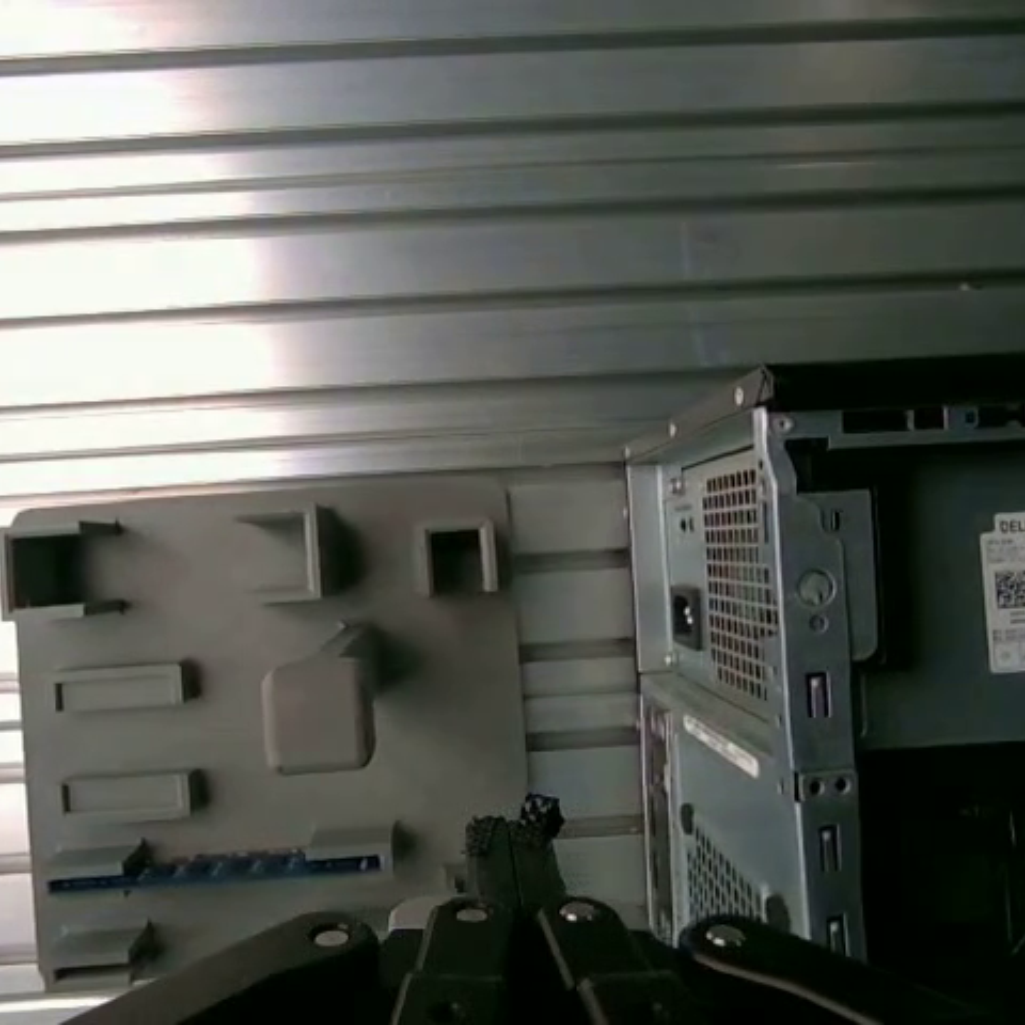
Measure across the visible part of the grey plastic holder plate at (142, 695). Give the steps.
Real size ≈ 21.6 cm
Opposite edges: (27, 749), (521, 711)
Apparent size = √((521 − 27)² + (749 − 711)²) = 495 px
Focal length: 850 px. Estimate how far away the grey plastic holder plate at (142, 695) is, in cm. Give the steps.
Distance from the camera = focal length × real size / apparent size = 850 × 21.6 / 495 = 37.1 cm
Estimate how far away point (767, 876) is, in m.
0.23
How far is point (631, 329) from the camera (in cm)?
38.4
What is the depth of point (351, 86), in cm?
38.5
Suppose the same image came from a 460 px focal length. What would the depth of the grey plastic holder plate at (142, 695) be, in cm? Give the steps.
Distance from the camera = focal length × real size / apparent size = 460 × 21.6 / 495 = 20.1 cm
